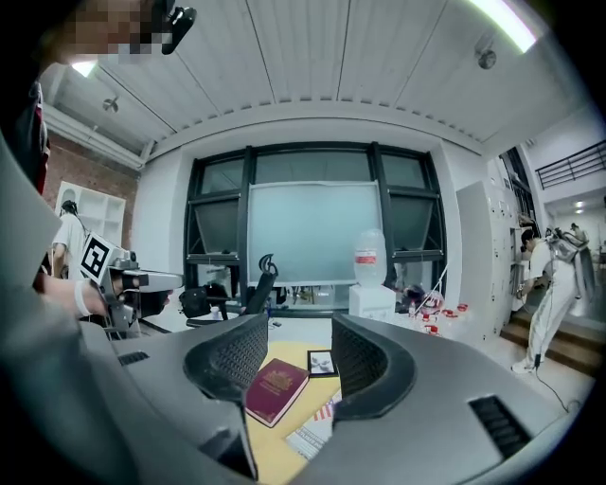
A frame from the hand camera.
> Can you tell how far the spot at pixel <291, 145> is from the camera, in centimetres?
165.5 cm
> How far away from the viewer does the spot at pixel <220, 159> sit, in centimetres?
177.8 cm
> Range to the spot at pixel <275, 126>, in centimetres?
136.8 cm
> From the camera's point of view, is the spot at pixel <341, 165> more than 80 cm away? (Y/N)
Y
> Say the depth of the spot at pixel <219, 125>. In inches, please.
53.1 in
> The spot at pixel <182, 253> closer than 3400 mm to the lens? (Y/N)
Y
